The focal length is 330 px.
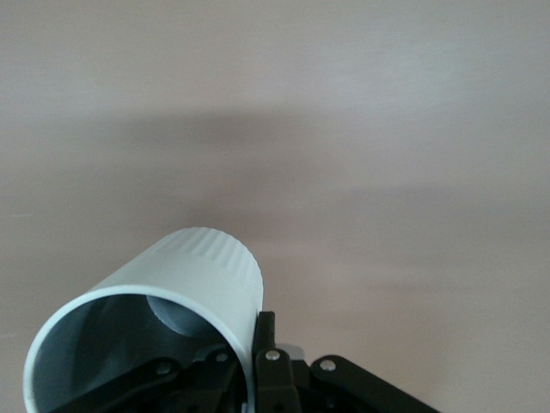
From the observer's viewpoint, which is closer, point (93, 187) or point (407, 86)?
point (407, 86)

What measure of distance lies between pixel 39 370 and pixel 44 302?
32.8cm

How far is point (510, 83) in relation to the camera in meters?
0.279

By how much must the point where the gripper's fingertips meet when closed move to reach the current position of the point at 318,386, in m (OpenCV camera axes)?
(0.024, -0.003, -0.058)

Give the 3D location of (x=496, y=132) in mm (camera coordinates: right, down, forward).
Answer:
(194, -67, 292)

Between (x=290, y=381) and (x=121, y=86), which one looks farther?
(x=121, y=86)

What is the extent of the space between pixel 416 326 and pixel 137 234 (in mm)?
315

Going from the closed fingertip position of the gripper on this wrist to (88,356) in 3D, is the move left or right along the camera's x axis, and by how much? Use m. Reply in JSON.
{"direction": "left", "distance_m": 0.075}

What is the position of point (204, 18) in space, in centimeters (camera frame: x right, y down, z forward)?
(-6.2, -16.2, 28.3)

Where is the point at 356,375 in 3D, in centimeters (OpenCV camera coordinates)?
(2.5, 5.2, 10.3)

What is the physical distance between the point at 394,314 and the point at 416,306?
0.078 feet

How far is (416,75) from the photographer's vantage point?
0.283m

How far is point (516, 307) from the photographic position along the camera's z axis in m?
0.342

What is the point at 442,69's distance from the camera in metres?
0.280

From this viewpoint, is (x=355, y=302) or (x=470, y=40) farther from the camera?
(x=355, y=302)

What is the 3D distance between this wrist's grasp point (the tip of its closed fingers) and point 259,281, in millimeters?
29

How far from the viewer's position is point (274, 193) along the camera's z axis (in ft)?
1.069

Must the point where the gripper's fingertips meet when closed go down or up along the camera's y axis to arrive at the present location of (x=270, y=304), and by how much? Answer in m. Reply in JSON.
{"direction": "down", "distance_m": 0.046}

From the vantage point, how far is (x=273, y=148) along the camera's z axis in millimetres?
313

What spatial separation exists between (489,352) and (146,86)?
1.470ft

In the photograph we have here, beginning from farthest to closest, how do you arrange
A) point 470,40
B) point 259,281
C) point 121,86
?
point 121,86, point 470,40, point 259,281

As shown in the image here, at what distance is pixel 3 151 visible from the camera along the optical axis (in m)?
0.335

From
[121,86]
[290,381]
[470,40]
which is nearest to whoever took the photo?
[290,381]

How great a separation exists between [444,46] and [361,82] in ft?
0.238

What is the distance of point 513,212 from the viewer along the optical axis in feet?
1.026

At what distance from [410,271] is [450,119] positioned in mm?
152

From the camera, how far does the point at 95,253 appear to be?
1.189ft
